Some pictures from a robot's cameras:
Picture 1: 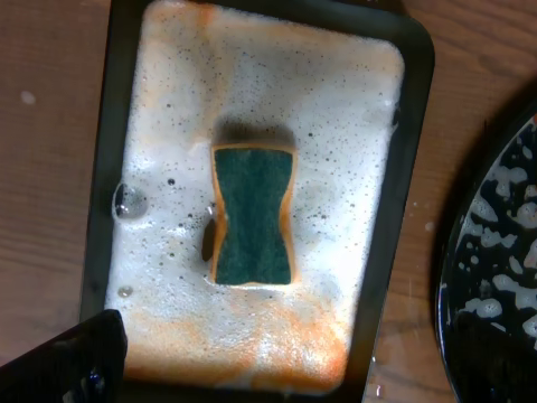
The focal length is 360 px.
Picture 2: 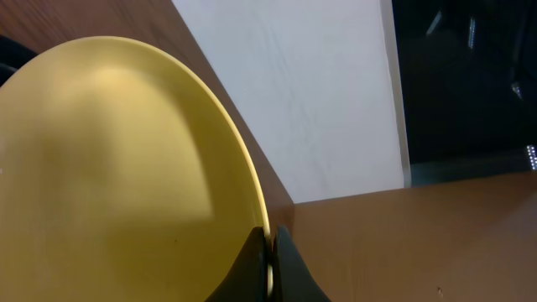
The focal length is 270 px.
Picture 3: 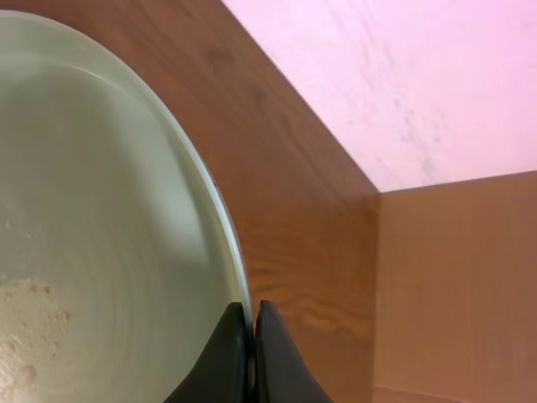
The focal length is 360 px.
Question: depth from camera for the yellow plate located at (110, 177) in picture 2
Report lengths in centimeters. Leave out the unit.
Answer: 12.9

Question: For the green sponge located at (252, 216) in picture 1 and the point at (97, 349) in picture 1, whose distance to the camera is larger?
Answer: green sponge located at (252, 216) in picture 1

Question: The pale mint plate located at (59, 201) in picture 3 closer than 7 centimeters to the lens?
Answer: No.

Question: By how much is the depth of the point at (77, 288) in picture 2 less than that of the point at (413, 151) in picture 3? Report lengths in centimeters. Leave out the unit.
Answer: 58.9

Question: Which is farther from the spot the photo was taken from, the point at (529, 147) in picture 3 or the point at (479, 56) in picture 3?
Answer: point at (529, 147) in picture 3

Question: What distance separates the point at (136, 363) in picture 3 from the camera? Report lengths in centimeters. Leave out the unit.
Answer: 10.9

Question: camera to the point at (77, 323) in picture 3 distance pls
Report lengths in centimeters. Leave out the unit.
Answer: 11.0

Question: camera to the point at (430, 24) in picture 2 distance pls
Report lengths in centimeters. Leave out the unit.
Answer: 56.3

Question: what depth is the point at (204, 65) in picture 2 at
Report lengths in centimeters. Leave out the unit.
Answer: 57.9

